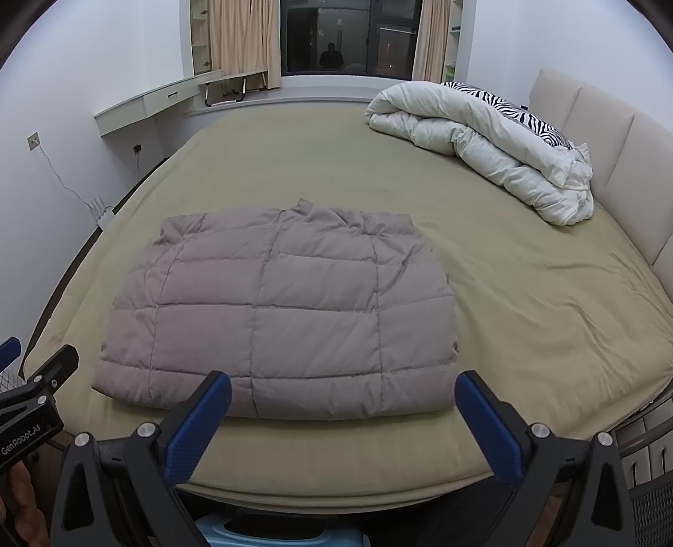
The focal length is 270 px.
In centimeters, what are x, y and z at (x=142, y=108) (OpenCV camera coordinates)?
(-125.8, -110.3, 119.9)

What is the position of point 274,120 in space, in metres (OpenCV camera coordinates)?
(-0.305, -0.759, 1.173)

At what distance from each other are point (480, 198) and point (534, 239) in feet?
0.656

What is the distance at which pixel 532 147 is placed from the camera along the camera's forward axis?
0.609 meters

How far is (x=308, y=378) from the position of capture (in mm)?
251

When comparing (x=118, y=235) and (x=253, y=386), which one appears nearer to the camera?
(x=253, y=386)

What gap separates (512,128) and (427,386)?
33.34 inches

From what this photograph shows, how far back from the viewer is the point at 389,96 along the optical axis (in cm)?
96.5

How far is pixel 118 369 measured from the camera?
0.761ft

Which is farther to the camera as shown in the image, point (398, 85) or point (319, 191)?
point (398, 85)

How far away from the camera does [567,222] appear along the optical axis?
573 mm

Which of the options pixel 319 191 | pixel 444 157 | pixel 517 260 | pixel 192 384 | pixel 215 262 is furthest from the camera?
pixel 444 157

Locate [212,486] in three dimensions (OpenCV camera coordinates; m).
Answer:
(-0.139, 0.230, 0.208)

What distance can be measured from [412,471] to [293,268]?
0.268 m

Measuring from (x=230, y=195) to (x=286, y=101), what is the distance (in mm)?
1870

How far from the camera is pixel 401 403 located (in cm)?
25.2

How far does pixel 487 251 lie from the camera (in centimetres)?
48.4

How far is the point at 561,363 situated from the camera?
0.992 feet

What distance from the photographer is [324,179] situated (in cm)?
68.9

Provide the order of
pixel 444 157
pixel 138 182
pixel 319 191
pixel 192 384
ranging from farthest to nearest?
1. pixel 138 182
2. pixel 444 157
3. pixel 319 191
4. pixel 192 384

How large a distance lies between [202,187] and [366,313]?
627mm

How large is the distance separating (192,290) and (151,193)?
610 mm
